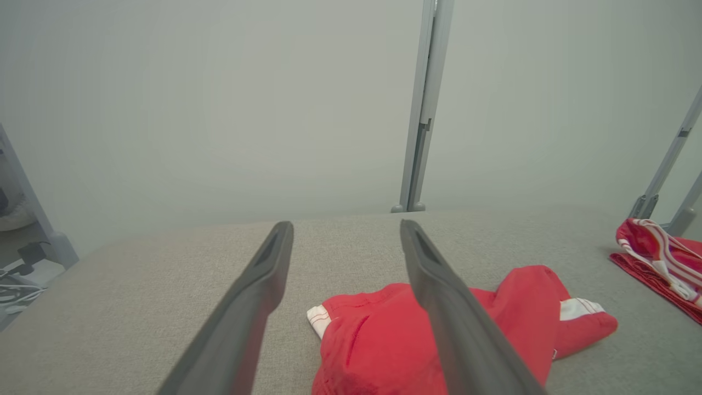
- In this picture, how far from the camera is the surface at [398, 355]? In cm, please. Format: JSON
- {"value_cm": 17.7}
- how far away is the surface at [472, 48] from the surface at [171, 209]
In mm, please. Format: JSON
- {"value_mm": 903}
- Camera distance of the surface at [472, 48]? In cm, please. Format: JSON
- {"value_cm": 67.9}
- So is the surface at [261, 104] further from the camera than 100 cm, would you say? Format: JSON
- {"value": false}
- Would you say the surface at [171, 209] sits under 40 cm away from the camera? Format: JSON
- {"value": false}
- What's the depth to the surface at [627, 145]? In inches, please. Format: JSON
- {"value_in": 34.9}
